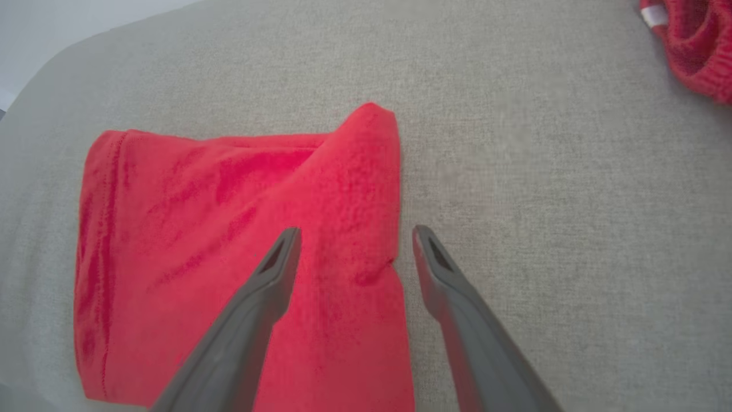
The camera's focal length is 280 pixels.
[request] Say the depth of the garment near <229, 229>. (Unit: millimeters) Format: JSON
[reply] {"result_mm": 181}
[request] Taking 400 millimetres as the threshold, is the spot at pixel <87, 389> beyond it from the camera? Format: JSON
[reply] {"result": false}
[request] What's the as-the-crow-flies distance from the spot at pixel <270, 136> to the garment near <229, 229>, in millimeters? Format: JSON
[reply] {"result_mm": 72}
